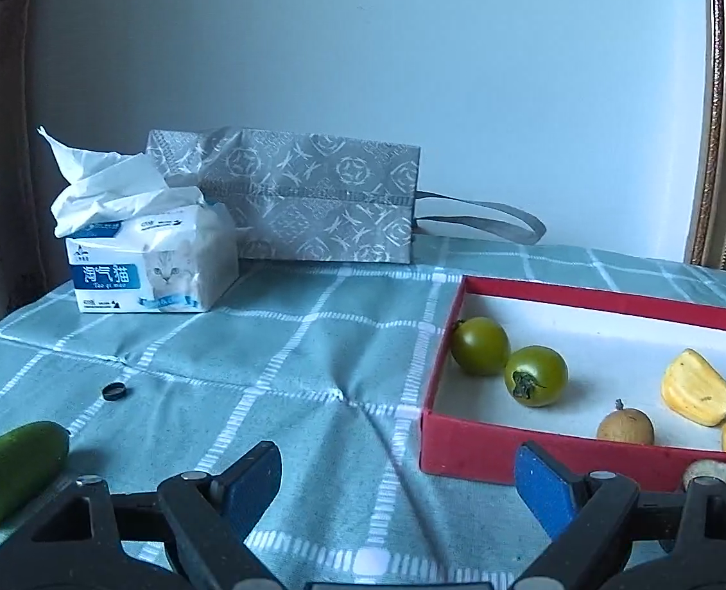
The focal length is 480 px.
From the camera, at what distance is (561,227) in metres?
0.707

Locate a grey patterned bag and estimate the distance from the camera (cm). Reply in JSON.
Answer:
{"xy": [314, 203], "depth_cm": 46.7}

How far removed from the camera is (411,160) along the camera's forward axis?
44.0cm

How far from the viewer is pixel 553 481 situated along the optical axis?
0.104 meters

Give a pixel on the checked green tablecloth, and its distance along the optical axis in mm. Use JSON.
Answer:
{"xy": [289, 356], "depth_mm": 305}

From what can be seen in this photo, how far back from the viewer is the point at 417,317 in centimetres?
36.1

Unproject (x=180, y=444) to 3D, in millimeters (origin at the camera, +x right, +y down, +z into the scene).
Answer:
(-94, 74, 223)

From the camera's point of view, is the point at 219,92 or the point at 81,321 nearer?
the point at 81,321

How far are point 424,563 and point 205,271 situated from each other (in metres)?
0.278

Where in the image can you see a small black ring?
[113,391]

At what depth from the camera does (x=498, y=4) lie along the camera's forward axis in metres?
0.611

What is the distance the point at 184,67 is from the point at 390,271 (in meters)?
0.583

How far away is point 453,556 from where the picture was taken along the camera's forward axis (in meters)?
0.161

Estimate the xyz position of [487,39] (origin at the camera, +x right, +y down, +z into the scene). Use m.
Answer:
(0.179, -0.389, 0.634)

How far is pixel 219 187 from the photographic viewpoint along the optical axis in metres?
0.454

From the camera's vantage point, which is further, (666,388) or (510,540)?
(666,388)

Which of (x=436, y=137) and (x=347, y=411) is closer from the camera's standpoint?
(x=347, y=411)

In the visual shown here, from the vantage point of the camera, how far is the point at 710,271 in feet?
1.710

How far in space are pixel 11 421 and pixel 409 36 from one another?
2.279 feet

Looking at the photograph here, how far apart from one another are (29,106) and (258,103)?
21.96 inches

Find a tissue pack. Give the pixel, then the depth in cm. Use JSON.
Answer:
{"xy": [154, 266], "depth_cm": 35.0}
